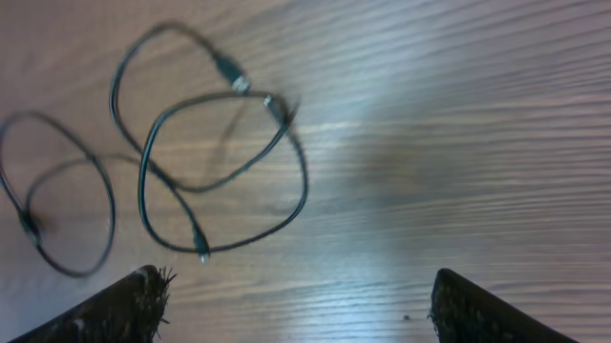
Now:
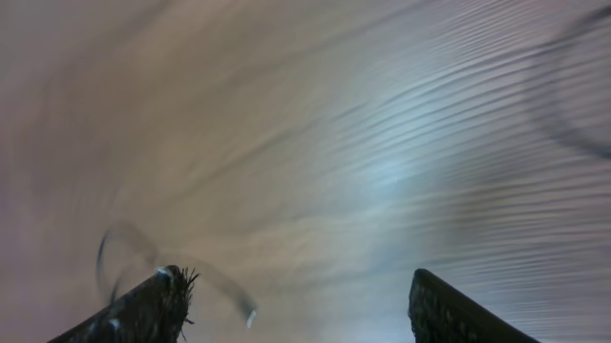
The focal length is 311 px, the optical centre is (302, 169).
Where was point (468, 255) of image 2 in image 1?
[561, 182]
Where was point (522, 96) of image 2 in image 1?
out of view
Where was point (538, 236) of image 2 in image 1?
out of view
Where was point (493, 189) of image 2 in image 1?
out of view
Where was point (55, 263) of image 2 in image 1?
out of view
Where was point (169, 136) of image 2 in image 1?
out of view
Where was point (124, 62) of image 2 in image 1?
out of view
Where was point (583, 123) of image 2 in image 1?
out of view
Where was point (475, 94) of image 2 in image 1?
out of view
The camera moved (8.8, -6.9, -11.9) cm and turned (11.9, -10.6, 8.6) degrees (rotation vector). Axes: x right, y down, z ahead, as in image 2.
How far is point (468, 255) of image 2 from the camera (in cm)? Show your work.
Match in image 1: (561, 182)
Lens distortion: small
With the camera's turn undone = (561, 182) rotated by (-11.9, 10.6, -8.6) degrees = (689, 204)
Disparity in x = 689 - 468 = 221 px
Pixels from centre = 689 - 302 = 387 px
Depth = (focal length * move right - pixels from centre * move ahead) / disparity = (311 * 8.8 - 387 * (-11.9)) / 221 = (2736.8 - (-4605.3)) / 221 = 7342.1 / 221 = 33.2 cm
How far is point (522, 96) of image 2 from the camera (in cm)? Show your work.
Match in image 1: out of view, so can't triangulate
Depth by eye ~ 30.3 cm
